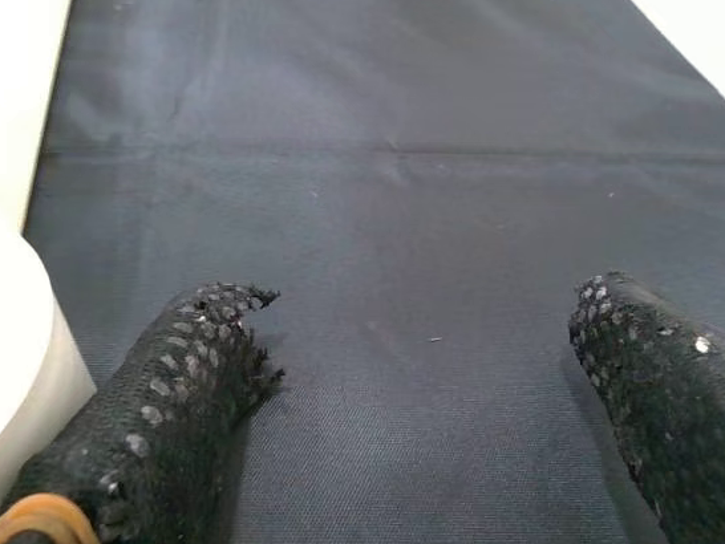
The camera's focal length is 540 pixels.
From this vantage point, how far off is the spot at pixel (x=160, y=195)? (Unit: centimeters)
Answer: 15.1 cm
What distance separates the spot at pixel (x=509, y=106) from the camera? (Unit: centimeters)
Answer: 19.5 cm
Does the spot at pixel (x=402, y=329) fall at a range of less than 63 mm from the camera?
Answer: no
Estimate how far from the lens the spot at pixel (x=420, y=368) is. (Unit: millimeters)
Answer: 117 mm
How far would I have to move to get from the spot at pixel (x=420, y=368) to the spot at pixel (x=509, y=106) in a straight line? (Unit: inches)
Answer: 4.7 in
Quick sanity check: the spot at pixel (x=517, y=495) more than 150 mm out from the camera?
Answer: no
